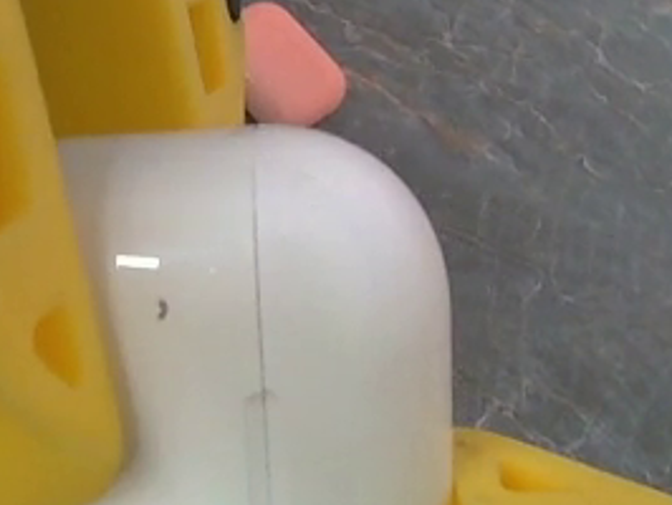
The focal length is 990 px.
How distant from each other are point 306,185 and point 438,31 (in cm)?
41.4

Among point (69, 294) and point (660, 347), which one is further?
point (660, 347)

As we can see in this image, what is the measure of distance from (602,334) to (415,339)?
36.5cm

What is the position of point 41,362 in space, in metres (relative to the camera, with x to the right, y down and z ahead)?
(-0.018, 0.007, 0.060)

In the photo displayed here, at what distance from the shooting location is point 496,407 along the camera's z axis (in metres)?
0.40

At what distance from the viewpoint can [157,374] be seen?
0.07 m

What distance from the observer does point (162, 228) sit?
0.07 m

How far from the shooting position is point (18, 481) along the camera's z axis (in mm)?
64

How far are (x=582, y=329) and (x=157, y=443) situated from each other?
36.8cm

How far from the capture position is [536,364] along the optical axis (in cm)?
41.0

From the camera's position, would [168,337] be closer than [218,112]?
Yes

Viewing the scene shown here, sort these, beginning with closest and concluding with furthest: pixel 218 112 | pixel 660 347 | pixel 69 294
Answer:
pixel 69 294, pixel 218 112, pixel 660 347

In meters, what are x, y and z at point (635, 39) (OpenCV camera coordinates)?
(0.150, -0.108, 0.508)

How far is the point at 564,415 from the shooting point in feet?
1.33

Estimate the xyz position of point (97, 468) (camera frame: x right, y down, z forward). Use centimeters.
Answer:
(-1.6, 1.5, 6.8)

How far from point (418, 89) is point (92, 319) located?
39.6 centimetres

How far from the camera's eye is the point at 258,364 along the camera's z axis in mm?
72

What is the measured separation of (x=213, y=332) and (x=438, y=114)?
0.39 meters

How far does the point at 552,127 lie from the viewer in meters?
0.47

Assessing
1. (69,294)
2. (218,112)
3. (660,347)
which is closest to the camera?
(69,294)

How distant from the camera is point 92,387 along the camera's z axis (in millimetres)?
66
